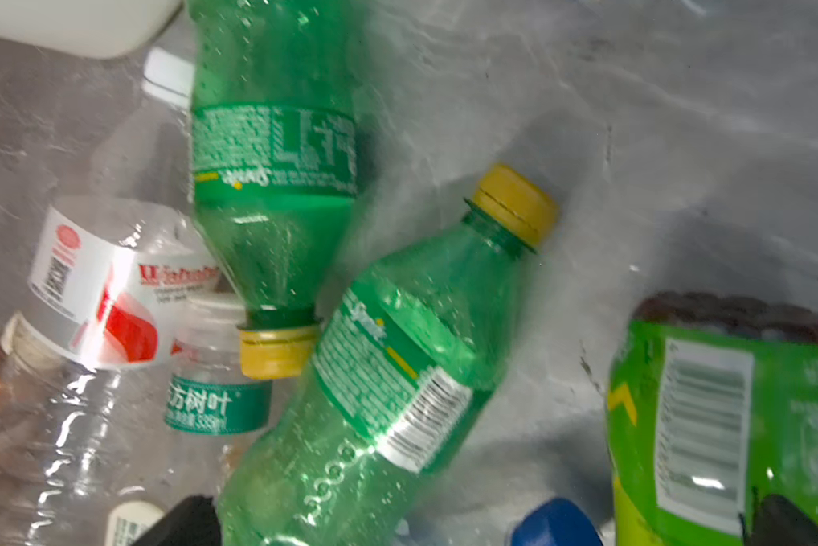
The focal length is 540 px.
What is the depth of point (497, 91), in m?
0.22
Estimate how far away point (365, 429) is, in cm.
16.6
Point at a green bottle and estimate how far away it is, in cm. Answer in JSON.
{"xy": [406, 367], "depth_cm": 16.8}
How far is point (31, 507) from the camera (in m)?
0.23
